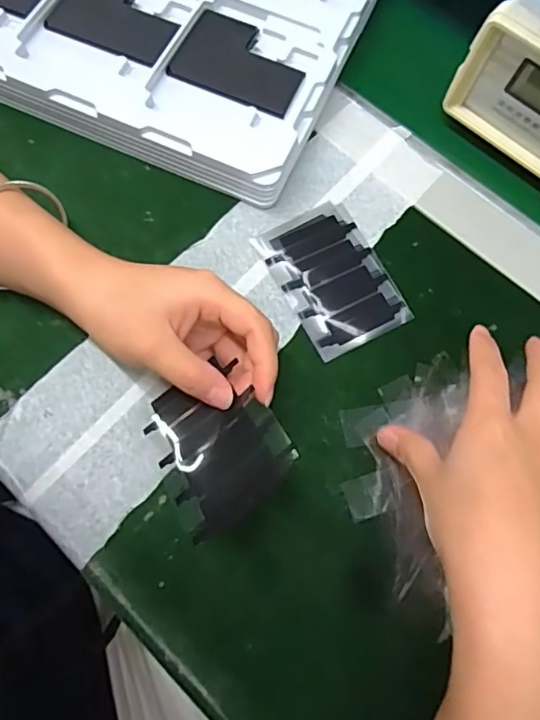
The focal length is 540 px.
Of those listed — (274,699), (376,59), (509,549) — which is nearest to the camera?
(509,549)

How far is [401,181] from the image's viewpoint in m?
0.371

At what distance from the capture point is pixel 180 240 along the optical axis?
35.2 centimetres

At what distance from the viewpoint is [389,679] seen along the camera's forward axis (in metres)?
0.311

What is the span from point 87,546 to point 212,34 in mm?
341

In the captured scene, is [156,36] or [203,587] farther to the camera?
[156,36]

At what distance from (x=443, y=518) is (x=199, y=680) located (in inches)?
5.88

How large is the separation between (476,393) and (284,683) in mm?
172

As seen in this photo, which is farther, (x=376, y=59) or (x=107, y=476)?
(x=376, y=59)

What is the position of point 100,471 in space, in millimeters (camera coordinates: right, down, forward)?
(-94, 54, 321)

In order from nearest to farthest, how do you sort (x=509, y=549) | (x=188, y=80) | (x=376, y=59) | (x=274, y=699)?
1. (x=509, y=549)
2. (x=274, y=699)
3. (x=188, y=80)
4. (x=376, y=59)

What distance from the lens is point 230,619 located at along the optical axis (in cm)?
31.2

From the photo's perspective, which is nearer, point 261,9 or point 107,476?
point 107,476

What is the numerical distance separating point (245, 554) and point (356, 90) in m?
0.329

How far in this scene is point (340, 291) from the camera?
35.2 centimetres

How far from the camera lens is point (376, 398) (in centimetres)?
33.9

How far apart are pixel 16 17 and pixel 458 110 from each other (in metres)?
0.327

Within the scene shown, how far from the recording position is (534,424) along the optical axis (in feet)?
0.893

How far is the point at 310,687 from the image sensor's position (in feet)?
1.016

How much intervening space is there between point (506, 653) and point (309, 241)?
235 mm

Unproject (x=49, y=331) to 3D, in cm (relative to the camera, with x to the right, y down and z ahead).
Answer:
(-13.4, -2.4, 33.4)

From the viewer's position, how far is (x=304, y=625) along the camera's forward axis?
315mm

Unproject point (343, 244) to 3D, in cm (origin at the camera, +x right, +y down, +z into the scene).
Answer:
(4.9, -8.4, 35.8)
